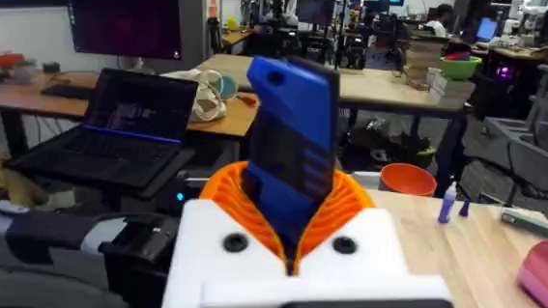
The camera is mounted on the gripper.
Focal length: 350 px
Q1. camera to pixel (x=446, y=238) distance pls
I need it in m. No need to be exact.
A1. approx. 0.7 m

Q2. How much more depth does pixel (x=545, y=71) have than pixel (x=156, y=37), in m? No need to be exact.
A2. approx. 1.0 m

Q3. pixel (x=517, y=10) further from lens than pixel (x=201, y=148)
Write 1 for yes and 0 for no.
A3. 1

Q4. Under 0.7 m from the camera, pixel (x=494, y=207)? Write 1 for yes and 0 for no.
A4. 0

